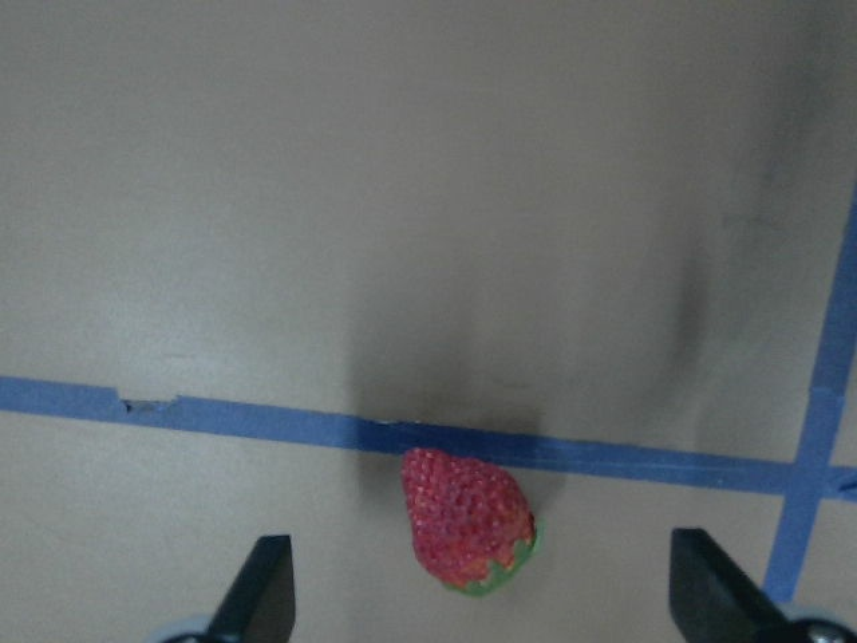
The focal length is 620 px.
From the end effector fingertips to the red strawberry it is 2 cm.
